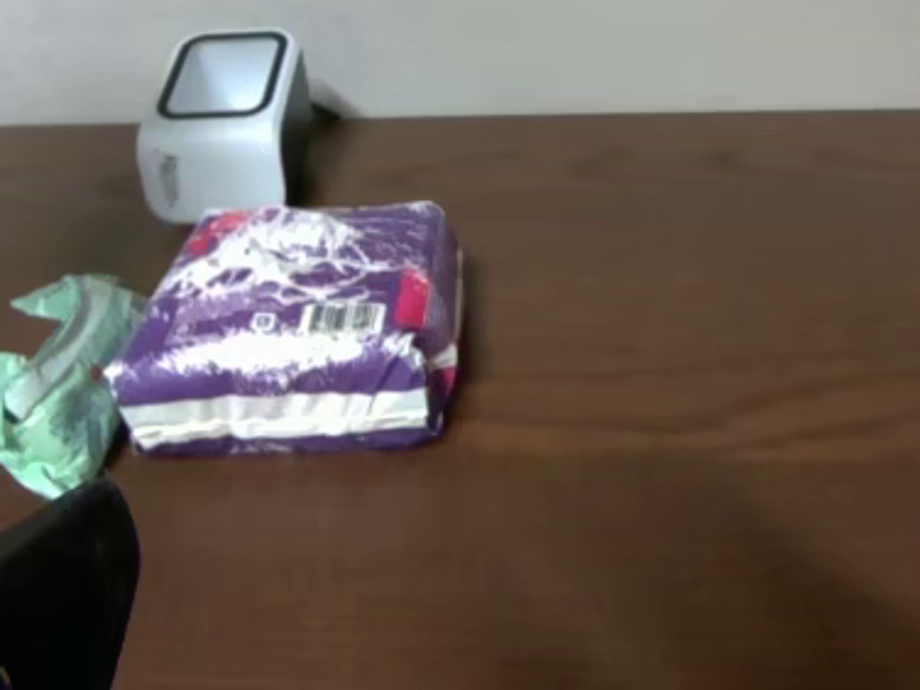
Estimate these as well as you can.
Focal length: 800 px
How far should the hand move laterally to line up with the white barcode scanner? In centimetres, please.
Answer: left by 17.4 cm
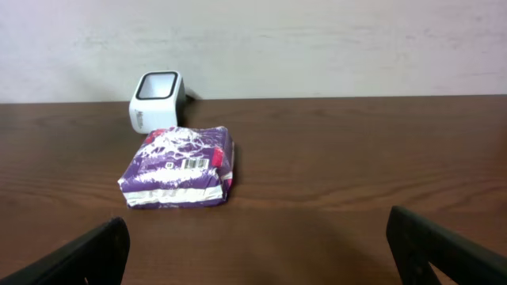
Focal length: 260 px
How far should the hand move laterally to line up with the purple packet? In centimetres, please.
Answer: left by 8.8 cm
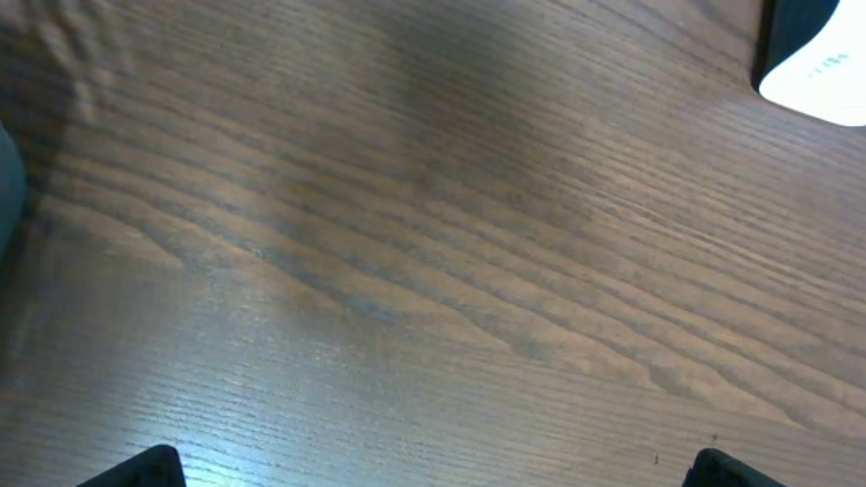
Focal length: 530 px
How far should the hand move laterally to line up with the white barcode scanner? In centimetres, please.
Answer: right by 22.4 cm
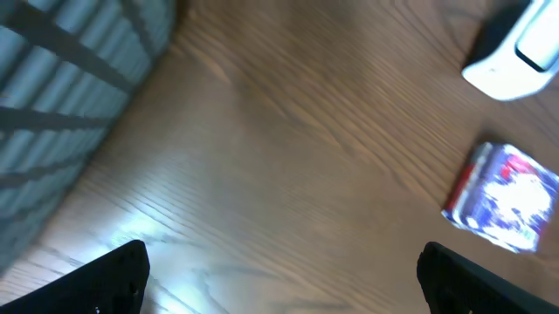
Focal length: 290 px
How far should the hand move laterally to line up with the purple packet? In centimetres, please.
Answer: right by 28.4 cm
